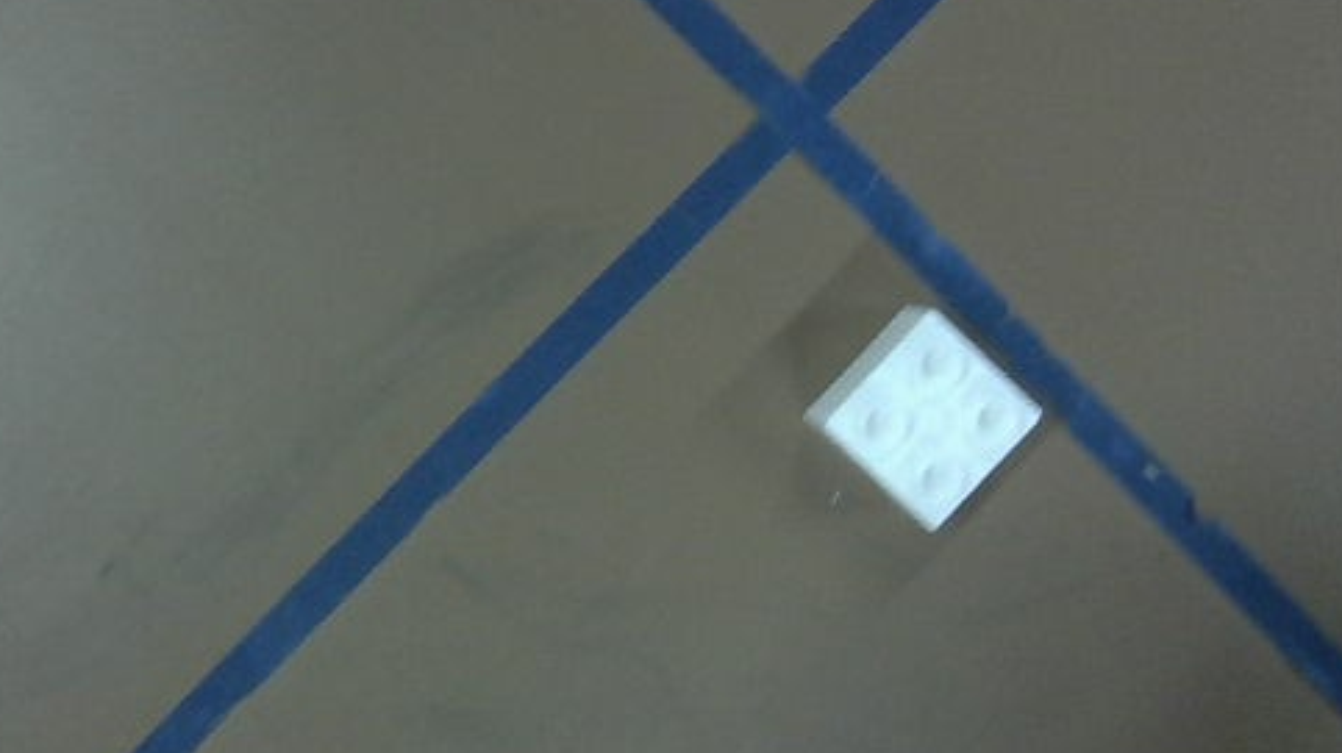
grip width for the white block (m) ... 0.034
